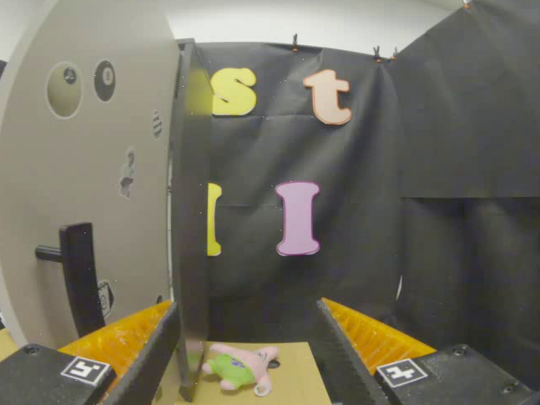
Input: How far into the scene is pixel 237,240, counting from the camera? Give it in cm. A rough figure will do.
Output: I'd say 100 cm.
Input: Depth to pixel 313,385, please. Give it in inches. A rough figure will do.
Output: The depth is 24 in.
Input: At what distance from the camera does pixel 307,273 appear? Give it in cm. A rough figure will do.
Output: About 101 cm from the camera.
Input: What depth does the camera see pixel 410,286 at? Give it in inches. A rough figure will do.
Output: The camera is 36 in from pixel 410,286.
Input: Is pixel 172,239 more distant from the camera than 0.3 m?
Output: yes
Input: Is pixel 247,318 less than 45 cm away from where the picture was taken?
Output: no
